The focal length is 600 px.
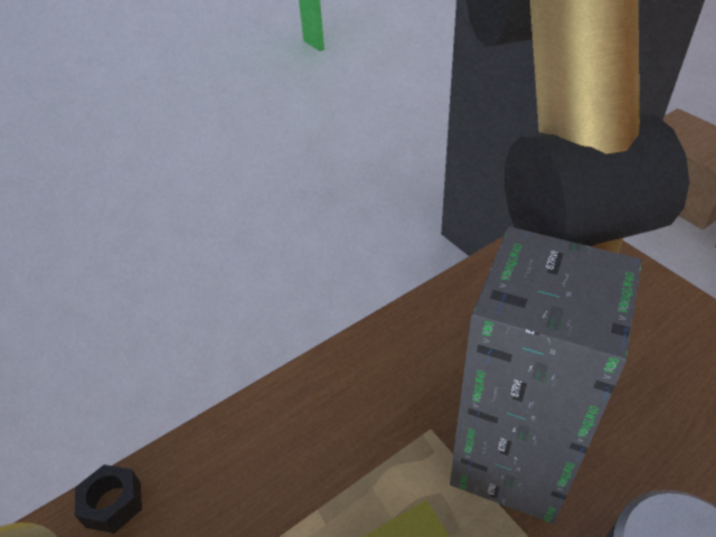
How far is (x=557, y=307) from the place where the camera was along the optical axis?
0.306 metres

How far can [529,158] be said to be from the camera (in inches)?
14.34

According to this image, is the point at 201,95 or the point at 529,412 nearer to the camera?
the point at 529,412

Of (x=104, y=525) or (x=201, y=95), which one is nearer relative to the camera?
(x=104, y=525)

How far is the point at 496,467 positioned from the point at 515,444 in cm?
3.6

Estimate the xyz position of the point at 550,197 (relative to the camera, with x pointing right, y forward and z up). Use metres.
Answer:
(0.115, 0.350, 0.042)

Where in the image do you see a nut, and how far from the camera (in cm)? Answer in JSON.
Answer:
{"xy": [99, 489], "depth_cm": 44.8}

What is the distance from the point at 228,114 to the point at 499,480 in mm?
2315

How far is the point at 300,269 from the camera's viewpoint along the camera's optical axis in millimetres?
1835

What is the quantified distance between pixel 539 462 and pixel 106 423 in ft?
4.436

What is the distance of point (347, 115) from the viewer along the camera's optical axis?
245.6cm

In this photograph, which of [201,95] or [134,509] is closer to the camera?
[134,509]

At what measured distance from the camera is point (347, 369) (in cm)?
52.2

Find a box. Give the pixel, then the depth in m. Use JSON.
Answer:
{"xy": [540, 368], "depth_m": 0.310}

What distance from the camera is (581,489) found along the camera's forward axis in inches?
17.07

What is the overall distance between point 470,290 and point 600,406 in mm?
275

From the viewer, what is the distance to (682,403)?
0.479 m

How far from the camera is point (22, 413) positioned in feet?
4.998

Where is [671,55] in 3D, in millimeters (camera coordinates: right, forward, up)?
(641, 1190, 436)
